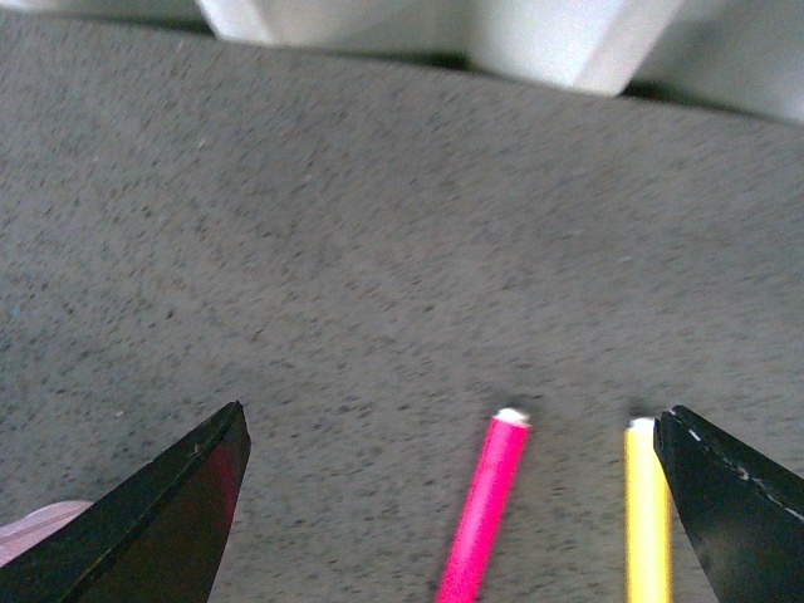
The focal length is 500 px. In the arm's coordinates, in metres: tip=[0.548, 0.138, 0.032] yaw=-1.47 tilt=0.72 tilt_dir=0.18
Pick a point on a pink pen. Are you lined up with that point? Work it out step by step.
Pink pen: at (493, 483)
Spot straight below the gripper: (435, 410)
Error right in the picture ≈ 0.024 m
Error up in the picture ≈ -0.029 m
Picture right, in the arm's axes = (cos(yaw), sin(yaw)) = (cos(-1.47), sin(-1.47)) = (0.101, -0.995)
Picture up, in the arm's axes = (-sin(yaw), cos(yaw)) = (0.995, 0.101)
Move = error right × picture right + error up × picture up = 0.024 × (0.101, -0.995) + (-0.029) × (0.995, 0.101) = (-0.026, -0.027) m
Target = tip + move = (0.548, 0.138) + (-0.026, -0.027) = (0.522, 0.111) m
Distance to move = √((-0.026)² + (-0.027)²) = 0.037 m
Lined up (within 0.02 m)? 0.037 ≥ 0.02, so no
